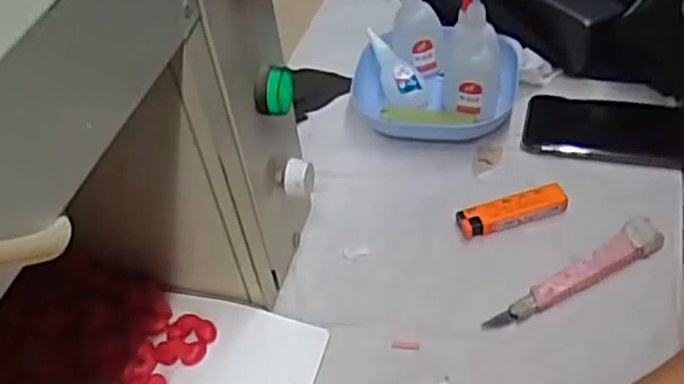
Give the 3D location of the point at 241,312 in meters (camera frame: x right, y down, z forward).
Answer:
(-0.066, 0.081, 0.475)

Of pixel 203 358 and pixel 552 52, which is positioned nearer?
pixel 203 358

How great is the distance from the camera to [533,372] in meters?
0.44

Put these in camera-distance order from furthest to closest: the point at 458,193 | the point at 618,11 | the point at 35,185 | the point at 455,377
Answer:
the point at 618,11, the point at 458,193, the point at 455,377, the point at 35,185

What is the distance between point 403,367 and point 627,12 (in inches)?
14.18

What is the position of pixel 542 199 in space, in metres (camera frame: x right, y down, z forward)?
(0.150, 0.007, 0.526)

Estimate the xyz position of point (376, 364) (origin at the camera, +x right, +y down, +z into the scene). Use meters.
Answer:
(0.023, 0.113, 0.454)

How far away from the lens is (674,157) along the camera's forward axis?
553 mm

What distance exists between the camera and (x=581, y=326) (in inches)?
18.08

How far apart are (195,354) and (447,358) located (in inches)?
6.35

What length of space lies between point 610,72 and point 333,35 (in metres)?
0.27

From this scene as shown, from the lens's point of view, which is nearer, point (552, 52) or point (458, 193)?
point (458, 193)

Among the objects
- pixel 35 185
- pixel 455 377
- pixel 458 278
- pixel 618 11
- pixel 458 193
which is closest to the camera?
pixel 35 185

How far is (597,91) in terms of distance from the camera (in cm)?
62.0

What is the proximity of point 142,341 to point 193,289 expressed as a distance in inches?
2.11

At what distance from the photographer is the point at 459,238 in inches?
20.68

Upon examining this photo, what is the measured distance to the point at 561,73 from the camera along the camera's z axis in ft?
2.10

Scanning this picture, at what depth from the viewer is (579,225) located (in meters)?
0.52

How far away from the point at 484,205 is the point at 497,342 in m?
0.11

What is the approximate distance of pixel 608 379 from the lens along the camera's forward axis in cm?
42.7

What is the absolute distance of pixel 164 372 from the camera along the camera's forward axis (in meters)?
0.44

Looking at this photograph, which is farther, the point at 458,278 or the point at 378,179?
the point at 378,179

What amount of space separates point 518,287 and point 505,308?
22mm
